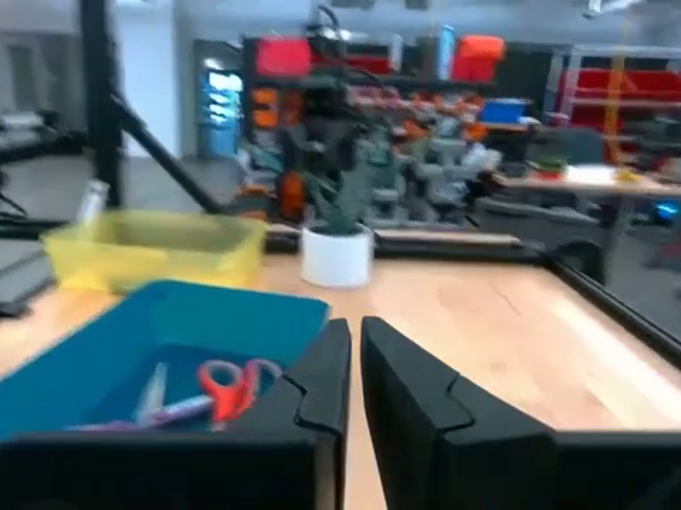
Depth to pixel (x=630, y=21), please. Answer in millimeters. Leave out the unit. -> 4341
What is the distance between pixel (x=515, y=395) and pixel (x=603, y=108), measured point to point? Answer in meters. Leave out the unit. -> 4.804
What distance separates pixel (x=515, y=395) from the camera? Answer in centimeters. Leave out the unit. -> 41.6
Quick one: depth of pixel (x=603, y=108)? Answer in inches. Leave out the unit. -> 172.8
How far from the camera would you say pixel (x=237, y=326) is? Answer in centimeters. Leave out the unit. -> 43.8
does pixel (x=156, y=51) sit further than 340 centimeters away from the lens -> yes
